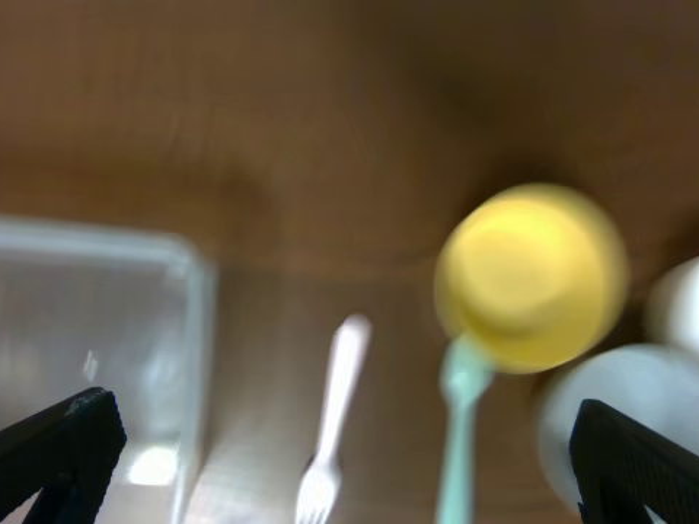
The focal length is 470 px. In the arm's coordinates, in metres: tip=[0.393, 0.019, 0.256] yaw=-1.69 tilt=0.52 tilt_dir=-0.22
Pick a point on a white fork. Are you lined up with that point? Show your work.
White fork: at (319, 486)
Where the gripper would land: (320, 337)
Error right in the picture ~ 0.000 m
Error up in the picture ~ -0.110 m
Picture right, in the arm's axes = (cos(yaw), sin(yaw)) = (cos(-1.69), sin(-1.69)) = (-0.119, -0.993)
Picture up, in the arm's axes = (-sin(yaw), cos(yaw)) = (0.993, -0.119)
Move = error right * picture right + error up * picture up = 0.000 * (-0.119, -0.993) + (-0.110) * (0.993, -0.119) = (-0.109, 0.013) m
New position = tip + move = (0.393, 0.019) + (-0.109, 0.013) = (0.284, 0.032) m
Distance to move = sqrt((-0.109)**2 + 0.013**2) = 0.110 m
Lined up (within 0.02 m)? 0.110 >= 0.02, so no
